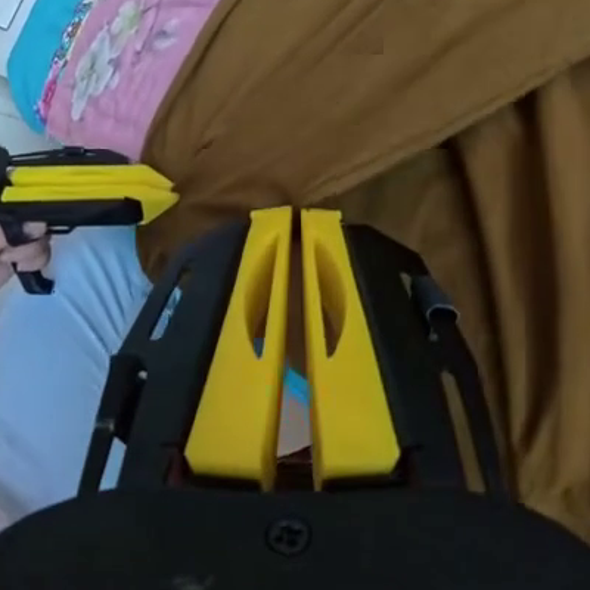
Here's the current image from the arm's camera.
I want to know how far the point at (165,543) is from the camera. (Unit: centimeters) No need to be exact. 5 centimeters
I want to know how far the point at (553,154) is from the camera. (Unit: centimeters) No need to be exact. 14 centimeters
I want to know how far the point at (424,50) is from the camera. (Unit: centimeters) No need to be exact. 17 centimeters
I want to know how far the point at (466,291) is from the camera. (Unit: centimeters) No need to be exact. 16 centimeters
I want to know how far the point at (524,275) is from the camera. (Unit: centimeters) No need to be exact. 15 centimeters
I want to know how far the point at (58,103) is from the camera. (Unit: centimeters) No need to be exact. 49 centimeters
